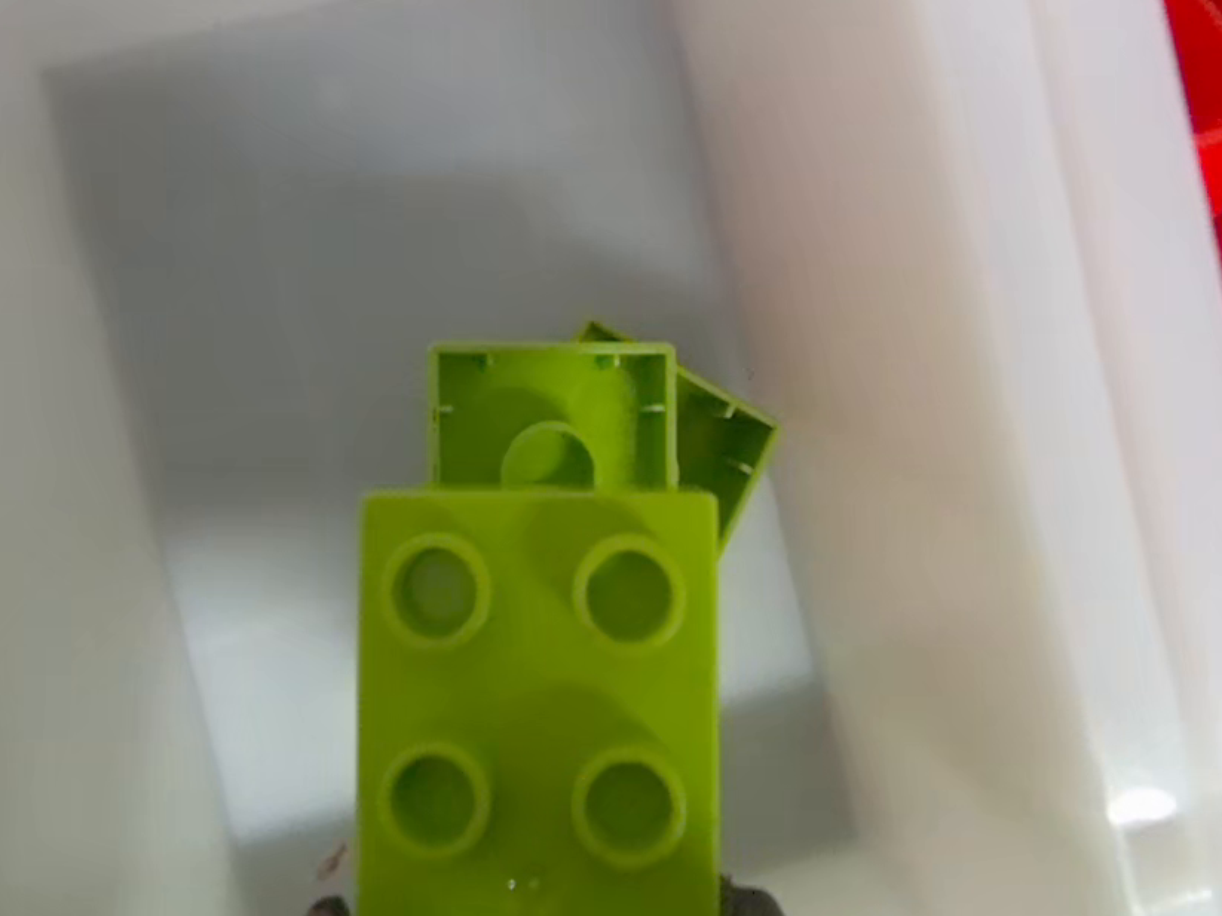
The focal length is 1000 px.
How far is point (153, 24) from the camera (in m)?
0.15
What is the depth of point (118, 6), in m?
0.14
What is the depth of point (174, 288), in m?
0.16
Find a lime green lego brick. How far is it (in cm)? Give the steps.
Position in the image: (541, 795)
Endpoints: (359, 895), (718, 896)
Span in the image = √((718 - 359)² + (896 - 895)²) = 359 px
Actual span ≈ 3.1 cm
Distance = focal length · actual span / span in the image = 1000 · 3.1 / 359 = 8.6 cm
